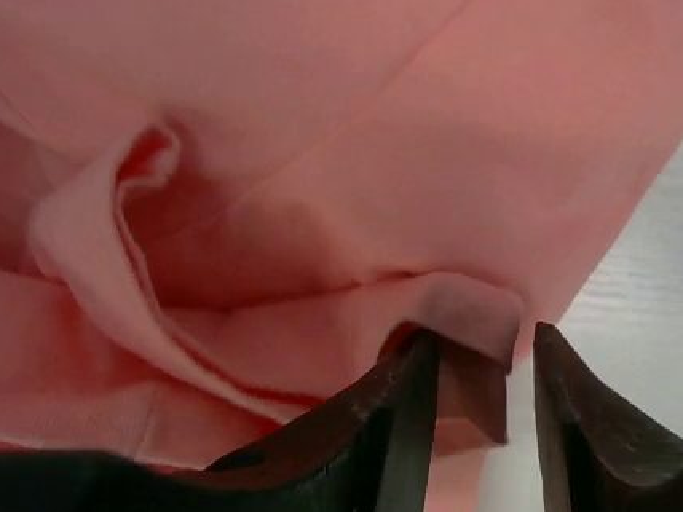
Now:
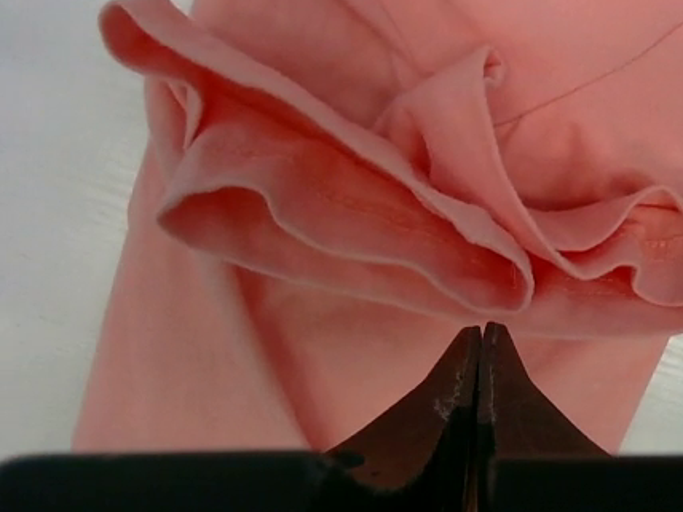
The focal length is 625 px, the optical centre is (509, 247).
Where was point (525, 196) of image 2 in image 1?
[255, 307]
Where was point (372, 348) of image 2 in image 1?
out of view
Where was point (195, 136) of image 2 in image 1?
out of view
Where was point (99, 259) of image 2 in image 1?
out of view
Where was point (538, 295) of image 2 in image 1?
hidden
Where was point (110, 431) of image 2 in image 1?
out of view
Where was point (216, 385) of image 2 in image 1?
out of view
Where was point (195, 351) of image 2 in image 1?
out of view
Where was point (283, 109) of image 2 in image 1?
out of view
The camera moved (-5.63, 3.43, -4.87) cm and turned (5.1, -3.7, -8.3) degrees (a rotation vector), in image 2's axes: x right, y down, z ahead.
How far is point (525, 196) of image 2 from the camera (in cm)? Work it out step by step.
Same point in image 1: (255, 307)
Lens distortion: small
Without the rotation = (255, 307) rotated by (-5.1, 3.7, 8.3) degrees = (289, 327)
Disparity in x = 289 - 525 = -236 px
Pixels from centre = 289 - 509 = -220 px
Depth = (focal length × move right - pixels from centre × move ahead) / disparity = (625 × (-5.63) - (-220) × (-4.87)) / (-236) = (-3518.75 - 1071.4) / (-236) = -4590.15 / (-236) = 19.4 cm
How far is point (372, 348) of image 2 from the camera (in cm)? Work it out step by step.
Same point in image 1: out of view, so can't triangulate
Estimated depth ≈ 20.3 cm
